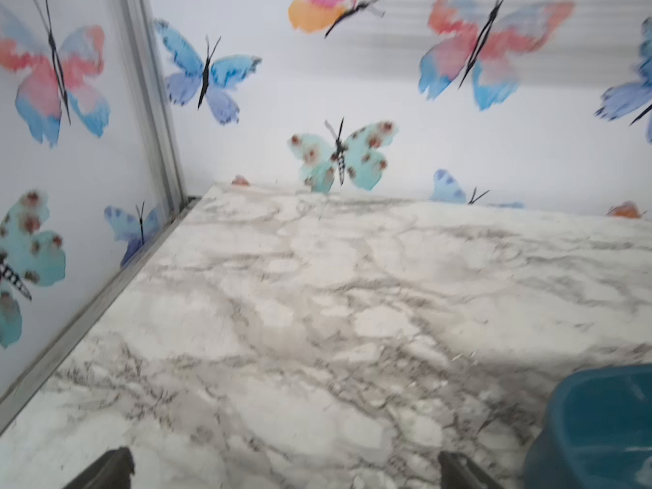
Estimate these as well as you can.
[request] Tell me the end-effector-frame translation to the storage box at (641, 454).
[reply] Right: 0.227 metres, down: 0.095 metres, forward: 0.075 metres
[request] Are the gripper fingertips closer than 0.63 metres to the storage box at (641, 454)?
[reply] Yes
